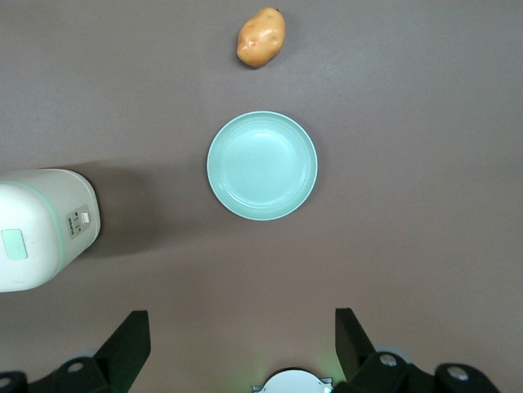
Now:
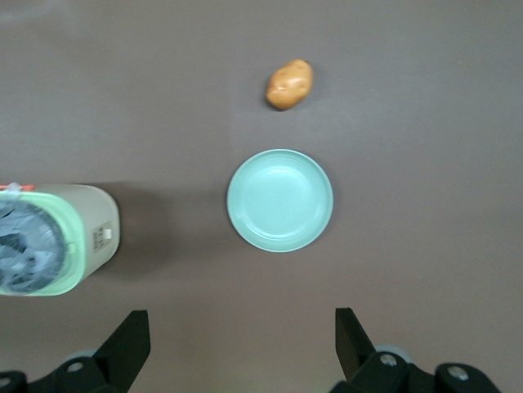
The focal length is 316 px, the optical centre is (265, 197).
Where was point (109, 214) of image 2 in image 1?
[84, 197]
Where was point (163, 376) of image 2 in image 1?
[164, 349]
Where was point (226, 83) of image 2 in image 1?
[192, 42]
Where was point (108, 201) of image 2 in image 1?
[82, 183]
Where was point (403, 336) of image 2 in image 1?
[398, 291]
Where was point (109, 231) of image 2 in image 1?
[85, 214]
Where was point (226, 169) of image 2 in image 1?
[203, 138]
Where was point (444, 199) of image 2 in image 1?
[434, 150]
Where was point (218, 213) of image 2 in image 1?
[200, 185]
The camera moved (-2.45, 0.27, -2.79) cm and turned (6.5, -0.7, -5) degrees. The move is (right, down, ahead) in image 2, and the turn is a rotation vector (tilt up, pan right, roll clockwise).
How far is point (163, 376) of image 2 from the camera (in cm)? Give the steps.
In image 1: (164, 349)
Lens distortion: small
With the camera's turn undone = (164, 349) rotated by (-6.5, 0.7, 5) degrees = (147, 385)
Parallax in x = 147 − 163 = -16 px
Pixels from centre = 147 − 265 = -118 px
Depth = (focal length × move right − pixels from centre × move ahead) / parallax = (316 × (-2.45) − (-118) × (-2.79)) / (-16) = (-774.2 − 329.22) / (-16) = -1103.42 / (-16) = 69.0 cm
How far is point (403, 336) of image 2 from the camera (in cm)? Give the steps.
In image 1: (398, 291)
Lens distortion: small
With the camera's turn undone = (398, 291) rotated by (-6.5, 0.7, 5) degrees = (398, 344)
Parallax in y = 344 − 336 = 8 px, too small to triangulate
Depth by eye ≈ 66.8 cm
